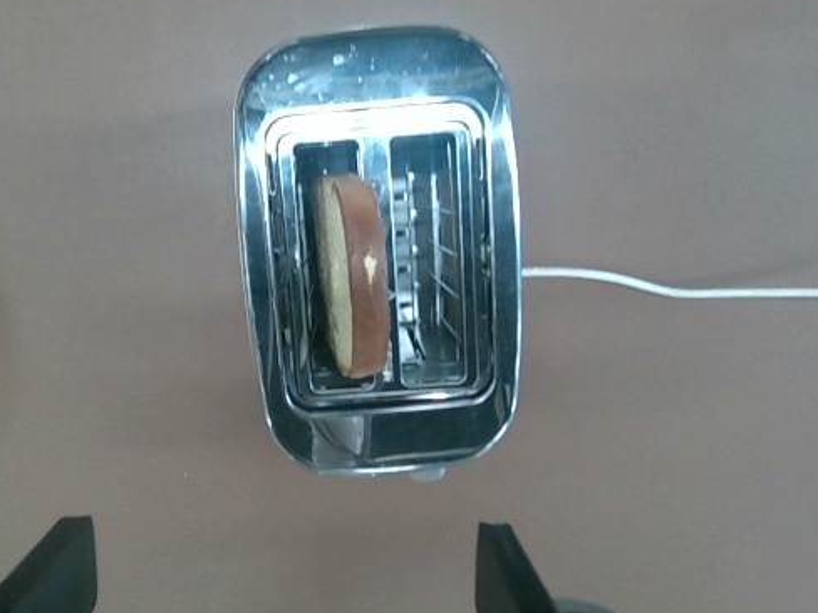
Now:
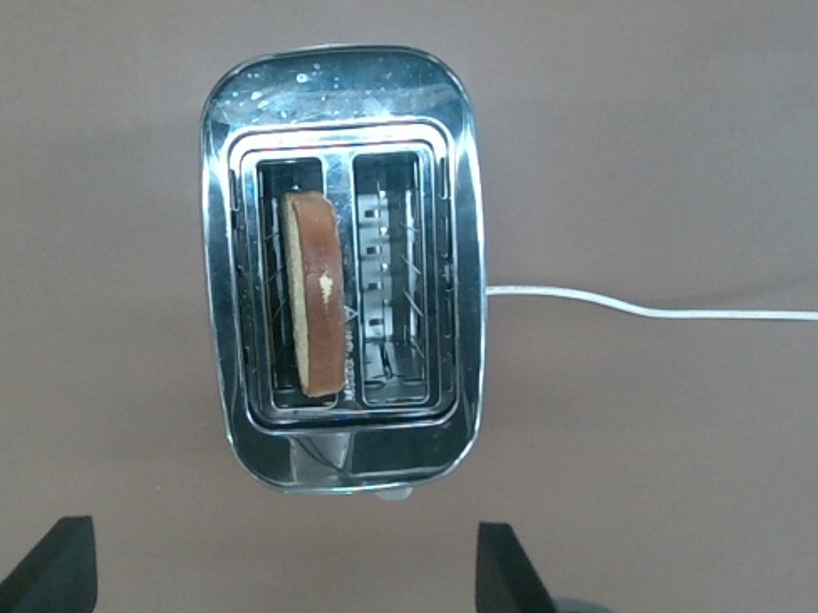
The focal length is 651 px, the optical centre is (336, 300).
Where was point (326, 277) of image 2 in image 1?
[370, 257]
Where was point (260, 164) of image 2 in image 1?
[296, 148]
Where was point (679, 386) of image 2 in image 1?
[704, 365]
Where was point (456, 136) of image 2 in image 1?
[492, 116]
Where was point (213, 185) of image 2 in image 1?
[250, 169]
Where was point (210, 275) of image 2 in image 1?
[247, 260]
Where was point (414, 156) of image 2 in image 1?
[450, 137]
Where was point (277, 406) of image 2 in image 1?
[315, 388]
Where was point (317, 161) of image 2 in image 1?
[353, 143]
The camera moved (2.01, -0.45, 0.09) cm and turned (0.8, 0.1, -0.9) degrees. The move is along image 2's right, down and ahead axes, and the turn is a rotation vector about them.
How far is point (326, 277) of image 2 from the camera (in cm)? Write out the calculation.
Same point in image 1: (370, 257)
Lens distortion: small
With the camera's turn undone = (370, 257) rotated by (-0.8, -0.1, 0.9) degrees = (369, 267)
Disparity in x = 369 − 326 = 43 px
Pixels from centre = 369 − 336 = 33 px
Depth = (focal length × move right − pixels from centre × move ahead) ÷ disparity = (651 × 2.01 − 33 × 0.09) ÷ 43 = (1308.51 − 2.97) ÷ 43 = 1305.54 ÷ 43 = 30.4 cm
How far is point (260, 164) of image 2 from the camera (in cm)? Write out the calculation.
Same point in image 1: (296, 148)
Lens distortion: small
With the camera's turn undone = (296, 148) rotated by (-0.8, -0.1, 0.9) degrees = (297, 157)
Disparity in x = 297 − 260 = 37 px
Pixels from centre = 297 − 336 = -39 px
Depth = (focal length × move right − pixels from centre × move ahead) ÷ disparity = (651 × 2.01 − (-39) × 0.09) ÷ 37 = (1308.51 − (-3.51)) ÷ 37 = 1312.02 ÷ 37 = 35.5 cm
